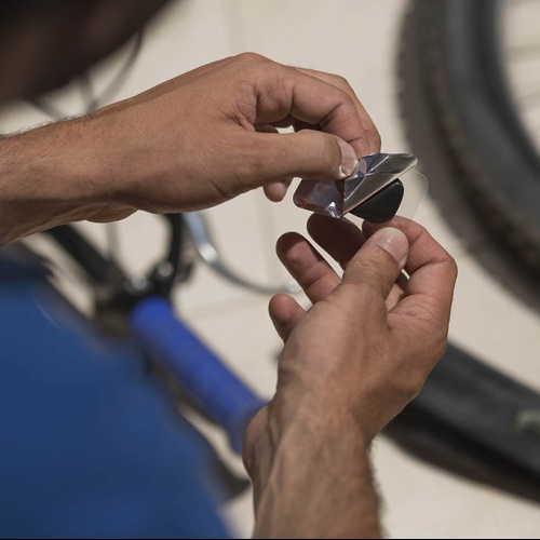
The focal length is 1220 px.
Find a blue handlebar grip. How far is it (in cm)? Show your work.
Pixel: (196, 367)
Edges: (137, 304), (246, 424)
Size in the image = √((246 − 137)² + (424 − 304)²) = 162 px
Real size ≈ 11.9 cm
Distance = focal length × real size / size in the image = 1220 × 11.9 / 162 = 89.6 cm
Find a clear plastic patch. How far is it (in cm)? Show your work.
Pixel: (368, 190)
Edges: (294, 202), (427, 180)
Size in the image = √((427 − 294)² + (202 − 180)²) = 135 px
Real size ≈ 7.3 cm
Distance = focal length × real size / size in the image = 1220 × 7.3 / 135 = 66.0 cm
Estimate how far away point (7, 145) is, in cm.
69.9
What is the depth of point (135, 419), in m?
0.80
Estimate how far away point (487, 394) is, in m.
0.90
